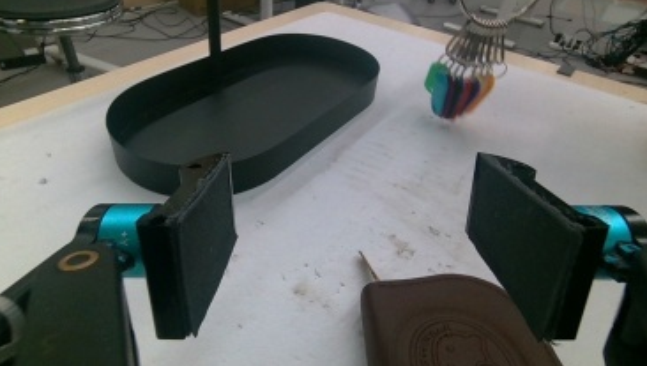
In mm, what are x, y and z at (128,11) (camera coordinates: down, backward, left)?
(-1076, -2355, 1227)

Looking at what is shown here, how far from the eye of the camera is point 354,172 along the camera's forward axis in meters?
0.317

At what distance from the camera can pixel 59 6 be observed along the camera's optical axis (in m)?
0.897

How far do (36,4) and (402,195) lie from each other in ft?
3.452

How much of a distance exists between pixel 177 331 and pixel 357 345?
0.147m

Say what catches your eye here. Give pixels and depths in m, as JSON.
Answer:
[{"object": "pouch", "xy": [451, 335], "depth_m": 0.185}]

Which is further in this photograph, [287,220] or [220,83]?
[220,83]

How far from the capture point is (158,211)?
7.7 cm

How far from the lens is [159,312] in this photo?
0.248 feet

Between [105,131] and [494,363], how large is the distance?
33.2 centimetres

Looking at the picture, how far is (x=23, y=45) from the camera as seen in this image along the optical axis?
1.720 meters

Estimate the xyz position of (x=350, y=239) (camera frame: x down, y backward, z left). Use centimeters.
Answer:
(3.8, -26.0, -1.8)

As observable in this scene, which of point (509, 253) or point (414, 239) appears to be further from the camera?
point (414, 239)

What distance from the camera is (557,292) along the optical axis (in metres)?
0.075

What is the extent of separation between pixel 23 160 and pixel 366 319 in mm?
285

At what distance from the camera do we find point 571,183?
1.099 feet

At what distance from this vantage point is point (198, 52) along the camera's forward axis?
0.506m

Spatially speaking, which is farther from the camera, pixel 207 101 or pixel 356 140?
pixel 207 101
